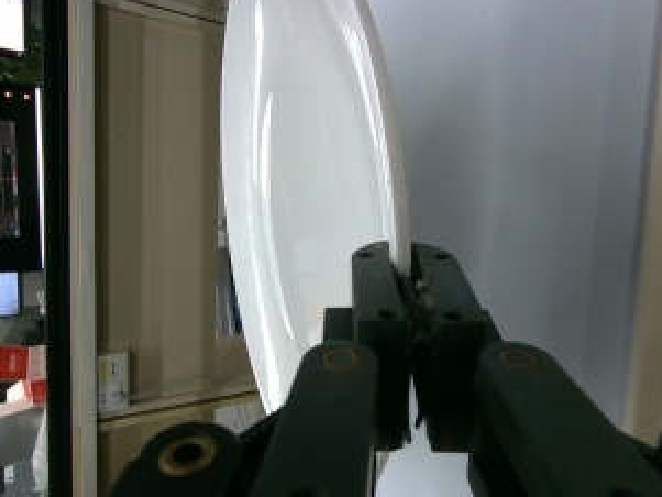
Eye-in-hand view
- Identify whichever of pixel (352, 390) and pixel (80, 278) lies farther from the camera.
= pixel (80, 278)
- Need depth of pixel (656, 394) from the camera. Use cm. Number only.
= 13.7
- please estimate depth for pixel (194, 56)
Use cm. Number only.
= 142.6
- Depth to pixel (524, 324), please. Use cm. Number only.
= 18.1
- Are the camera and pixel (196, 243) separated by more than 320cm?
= no
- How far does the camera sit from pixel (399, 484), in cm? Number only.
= 24.8
